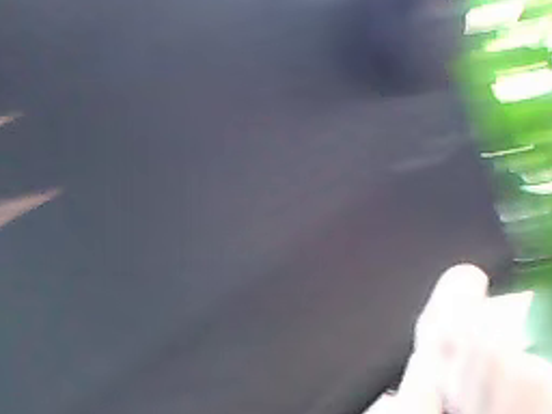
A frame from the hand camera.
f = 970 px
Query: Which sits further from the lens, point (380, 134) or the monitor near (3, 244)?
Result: Point (380, 134).
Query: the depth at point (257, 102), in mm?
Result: 438 mm.
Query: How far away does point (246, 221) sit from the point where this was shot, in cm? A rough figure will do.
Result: 43 cm.
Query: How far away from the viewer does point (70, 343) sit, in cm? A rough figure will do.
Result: 38 cm.
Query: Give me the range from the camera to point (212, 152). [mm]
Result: 423 mm.
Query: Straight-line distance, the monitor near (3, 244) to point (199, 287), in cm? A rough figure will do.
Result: 9 cm.
